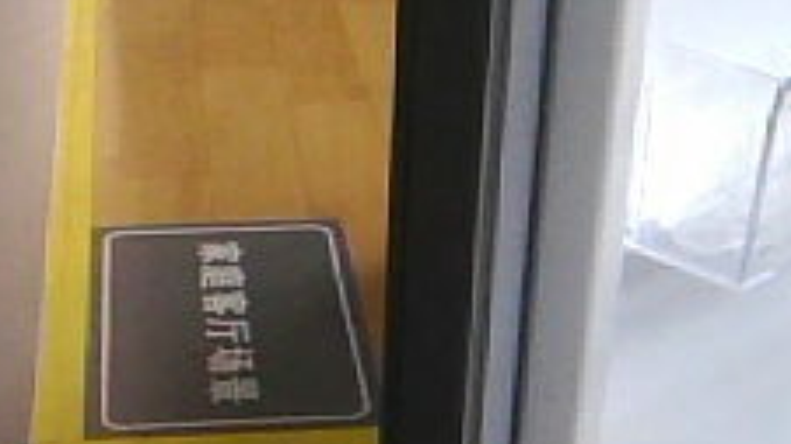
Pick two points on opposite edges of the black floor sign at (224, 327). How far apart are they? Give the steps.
Actual size ≈ 30.0 cm
Edges: (96, 332), (362, 322)
Size in the image = √((362 - 96)² + (332 - 322)²) = 266 px
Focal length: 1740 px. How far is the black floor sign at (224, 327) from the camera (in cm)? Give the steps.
Distance from the camera = focal length × actual size / size in the image = 1740 × 30.0 / 266 = 196.2 cm
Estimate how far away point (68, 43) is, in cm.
268.5
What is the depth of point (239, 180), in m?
2.276
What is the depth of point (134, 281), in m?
2.057
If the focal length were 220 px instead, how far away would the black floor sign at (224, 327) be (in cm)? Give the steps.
Distance from the camera = focal length × actual size / size in the image = 220 × 30.0 / 266 = 24.8 cm
